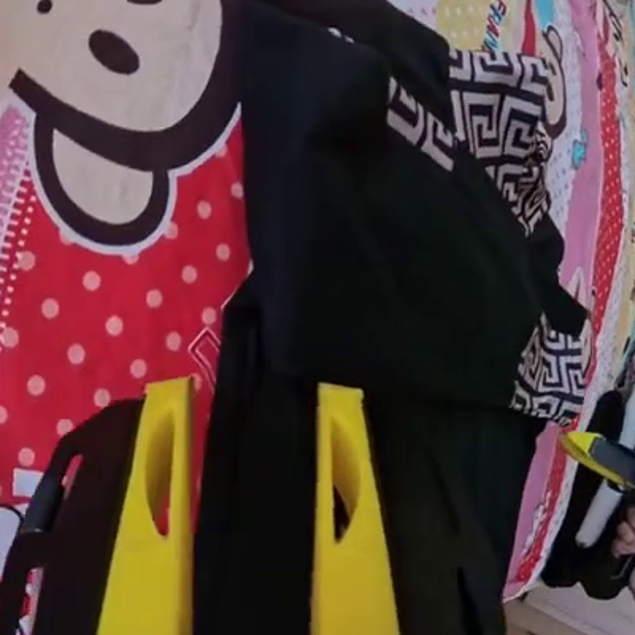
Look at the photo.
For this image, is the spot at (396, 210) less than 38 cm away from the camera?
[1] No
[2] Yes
2

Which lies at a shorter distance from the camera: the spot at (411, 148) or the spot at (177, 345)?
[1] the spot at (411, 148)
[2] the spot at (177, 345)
2

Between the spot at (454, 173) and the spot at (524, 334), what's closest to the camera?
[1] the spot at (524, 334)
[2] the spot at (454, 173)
2

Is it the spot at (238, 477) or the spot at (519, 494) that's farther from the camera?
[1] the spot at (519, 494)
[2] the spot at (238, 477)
1

